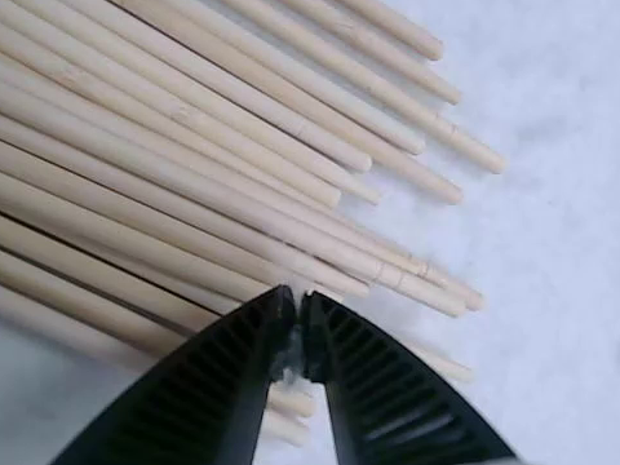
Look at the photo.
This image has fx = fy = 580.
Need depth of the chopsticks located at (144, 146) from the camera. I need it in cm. 14.5 cm.
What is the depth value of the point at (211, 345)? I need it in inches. 4.4 in.
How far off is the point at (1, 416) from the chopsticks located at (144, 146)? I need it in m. 0.069 m.
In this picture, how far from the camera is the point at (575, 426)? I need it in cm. 18.5 cm.
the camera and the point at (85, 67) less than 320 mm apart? Yes.
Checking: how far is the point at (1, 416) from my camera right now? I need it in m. 0.133 m.
